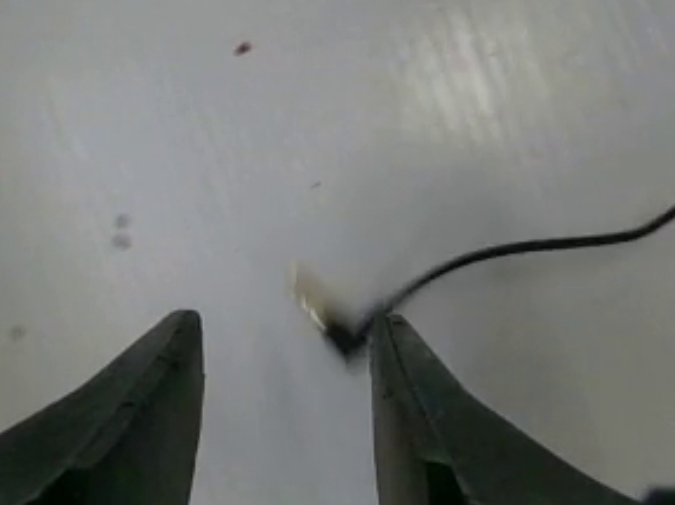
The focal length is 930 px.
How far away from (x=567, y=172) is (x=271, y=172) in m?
0.07

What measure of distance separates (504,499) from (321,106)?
0.17 m

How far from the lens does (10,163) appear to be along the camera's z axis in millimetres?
243

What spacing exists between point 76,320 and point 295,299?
2.33 inches

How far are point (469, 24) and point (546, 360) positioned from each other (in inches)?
3.38

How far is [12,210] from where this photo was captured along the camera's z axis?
244 mm

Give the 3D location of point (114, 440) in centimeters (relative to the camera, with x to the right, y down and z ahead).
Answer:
(-2.2, 1.9, 9.3)

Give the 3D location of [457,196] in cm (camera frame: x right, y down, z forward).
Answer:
(3.0, -1.4, 23.1)

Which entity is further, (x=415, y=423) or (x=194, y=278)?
(x=194, y=278)

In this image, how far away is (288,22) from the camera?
0.762 ft

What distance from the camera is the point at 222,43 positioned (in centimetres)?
23.4

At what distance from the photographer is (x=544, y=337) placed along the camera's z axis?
0.23 metres

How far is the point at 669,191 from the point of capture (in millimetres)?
226

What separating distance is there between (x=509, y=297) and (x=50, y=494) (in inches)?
6.67

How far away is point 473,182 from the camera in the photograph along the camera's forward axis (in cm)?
23.1

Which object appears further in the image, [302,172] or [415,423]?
[302,172]

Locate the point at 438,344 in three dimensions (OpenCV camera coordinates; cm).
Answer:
(2.5, 2.3, 23.5)

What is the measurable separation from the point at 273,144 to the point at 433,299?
56 mm

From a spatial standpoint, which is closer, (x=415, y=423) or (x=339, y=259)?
(x=415, y=423)

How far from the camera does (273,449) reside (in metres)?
0.24

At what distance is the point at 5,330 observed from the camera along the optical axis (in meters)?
0.25
